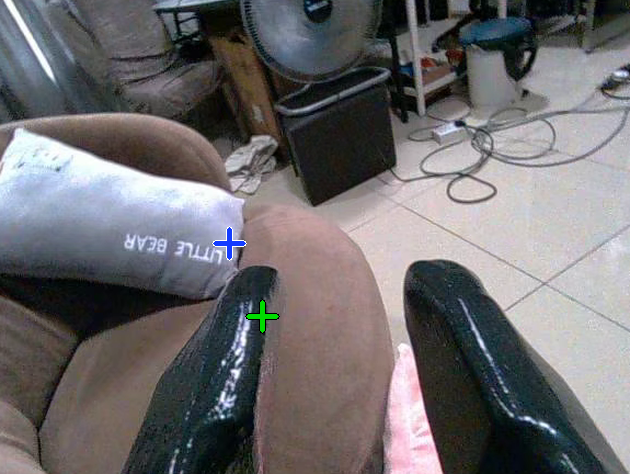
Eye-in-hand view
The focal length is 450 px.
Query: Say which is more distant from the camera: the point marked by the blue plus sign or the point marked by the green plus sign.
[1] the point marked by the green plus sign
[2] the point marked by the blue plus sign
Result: 2
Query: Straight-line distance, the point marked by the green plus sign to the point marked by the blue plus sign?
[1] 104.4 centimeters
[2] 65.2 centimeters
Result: 2
